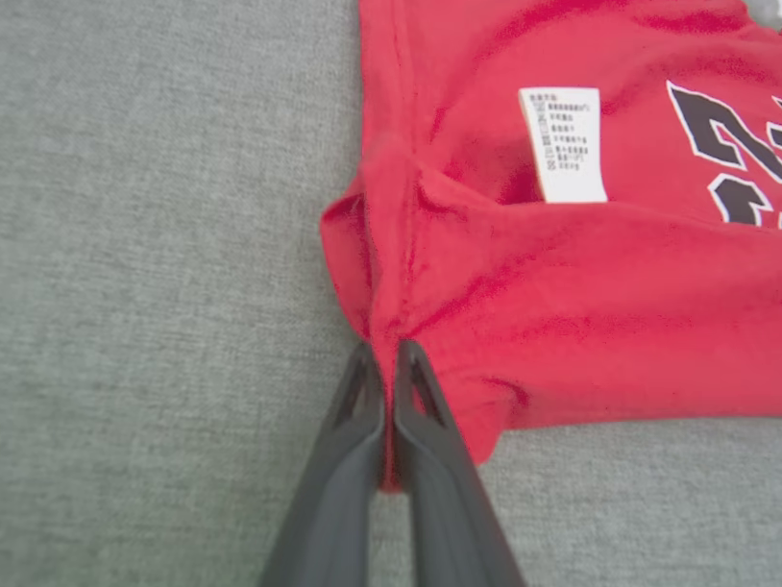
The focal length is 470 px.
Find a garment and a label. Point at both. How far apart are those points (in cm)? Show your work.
Garment: at (653, 299), depth ≈ 14.4 cm
Label: at (563, 144), depth ≈ 13.9 cm
Difference across the image ≈ 5.4 cm
Depth difference = 14.4 − 13.9 = 0.5 cm
Distance = √(difference across the image² + depth difference²) = √(5.4² + 0.5²) = 5.4 cm
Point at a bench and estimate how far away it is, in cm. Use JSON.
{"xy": [28, 328], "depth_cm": 9.8}
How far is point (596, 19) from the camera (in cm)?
21.0
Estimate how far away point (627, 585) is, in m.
0.115
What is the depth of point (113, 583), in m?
0.087
